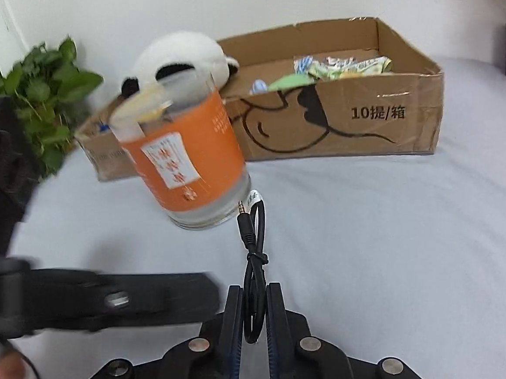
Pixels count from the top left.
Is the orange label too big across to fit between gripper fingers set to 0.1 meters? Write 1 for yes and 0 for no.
0
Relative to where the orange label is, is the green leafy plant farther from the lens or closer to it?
farther
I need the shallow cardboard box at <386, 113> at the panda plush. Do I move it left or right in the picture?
left
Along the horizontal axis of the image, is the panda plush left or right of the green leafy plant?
right
